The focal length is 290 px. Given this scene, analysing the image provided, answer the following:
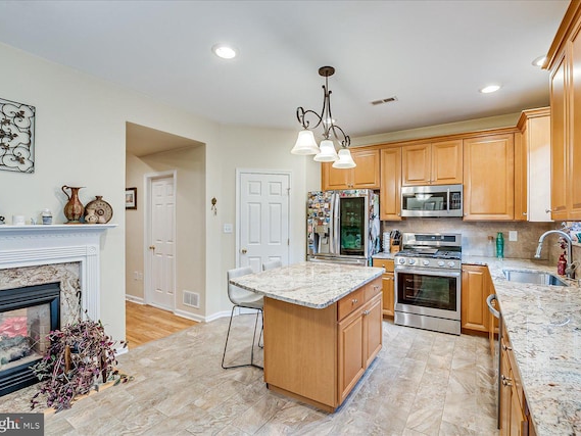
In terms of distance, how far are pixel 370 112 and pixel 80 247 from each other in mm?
3355

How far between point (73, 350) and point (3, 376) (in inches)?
17.8

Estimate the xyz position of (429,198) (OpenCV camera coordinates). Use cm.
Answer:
(181, -25, 373)

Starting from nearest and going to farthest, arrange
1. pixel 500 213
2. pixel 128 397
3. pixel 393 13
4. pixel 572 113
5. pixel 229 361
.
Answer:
1. pixel 572 113
2. pixel 393 13
3. pixel 128 397
4. pixel 229 361
5. pixel 500 213

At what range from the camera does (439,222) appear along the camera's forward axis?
3956 millimetres

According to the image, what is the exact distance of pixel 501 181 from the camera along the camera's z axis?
3.35 meters

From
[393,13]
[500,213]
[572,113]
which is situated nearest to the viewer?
[572,113]

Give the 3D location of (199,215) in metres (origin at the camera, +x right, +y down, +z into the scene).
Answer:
(-1.21, -0.03, 3.95)

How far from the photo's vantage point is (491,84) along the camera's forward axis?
2.75 m

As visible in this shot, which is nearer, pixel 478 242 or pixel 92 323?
pixel 92 323

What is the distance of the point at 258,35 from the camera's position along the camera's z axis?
2.10 meters

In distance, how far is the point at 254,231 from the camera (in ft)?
13.7

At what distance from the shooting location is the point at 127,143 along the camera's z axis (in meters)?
3.97

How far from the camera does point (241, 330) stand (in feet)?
11.8

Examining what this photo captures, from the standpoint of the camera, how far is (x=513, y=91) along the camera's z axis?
2.90 m

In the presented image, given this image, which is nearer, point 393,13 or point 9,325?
point 393,13

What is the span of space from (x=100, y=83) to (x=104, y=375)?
2613mm

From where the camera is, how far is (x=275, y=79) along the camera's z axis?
2.74 meters

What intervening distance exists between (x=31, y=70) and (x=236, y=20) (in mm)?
1802

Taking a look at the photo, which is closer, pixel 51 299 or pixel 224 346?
pixel 51 299

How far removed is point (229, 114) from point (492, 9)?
2.80 metres

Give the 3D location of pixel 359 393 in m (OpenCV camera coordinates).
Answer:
(0.54, 1.36, 2.24)

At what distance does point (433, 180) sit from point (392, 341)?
2.07 meters
